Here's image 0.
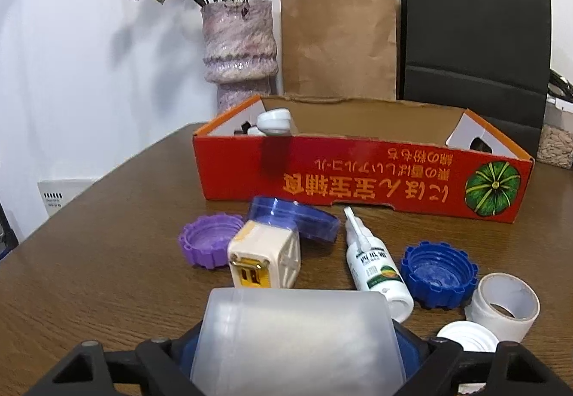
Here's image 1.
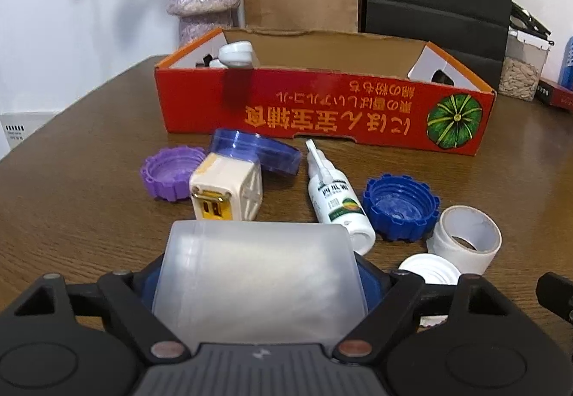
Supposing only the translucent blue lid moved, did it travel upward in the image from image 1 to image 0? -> no
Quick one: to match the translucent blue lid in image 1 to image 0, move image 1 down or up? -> down
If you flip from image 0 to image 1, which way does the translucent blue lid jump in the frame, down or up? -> up
